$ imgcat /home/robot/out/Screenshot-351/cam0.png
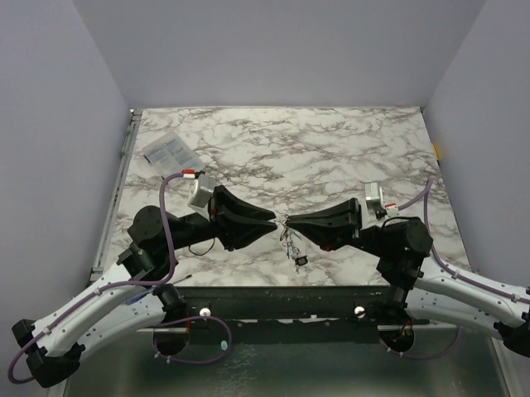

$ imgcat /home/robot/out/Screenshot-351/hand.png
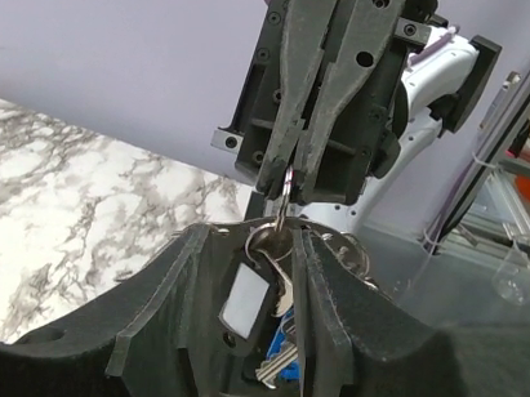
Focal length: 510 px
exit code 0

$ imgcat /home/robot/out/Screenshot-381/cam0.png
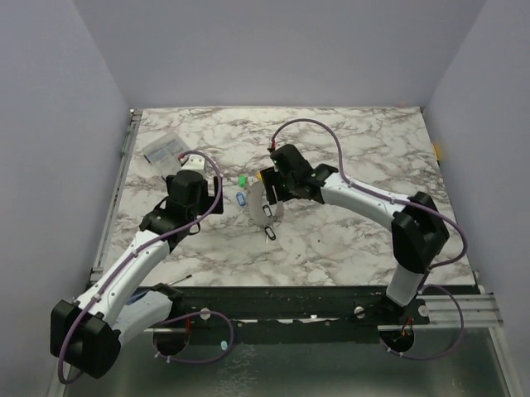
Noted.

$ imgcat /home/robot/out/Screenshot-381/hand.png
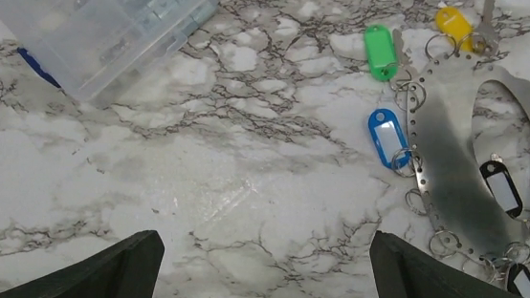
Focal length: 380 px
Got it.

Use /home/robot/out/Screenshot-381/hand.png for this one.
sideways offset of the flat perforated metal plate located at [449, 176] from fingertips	138 mm right.
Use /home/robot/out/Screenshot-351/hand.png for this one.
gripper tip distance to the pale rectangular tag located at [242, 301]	42 mm.
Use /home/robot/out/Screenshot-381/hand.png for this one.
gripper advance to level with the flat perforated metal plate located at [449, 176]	118 mm.
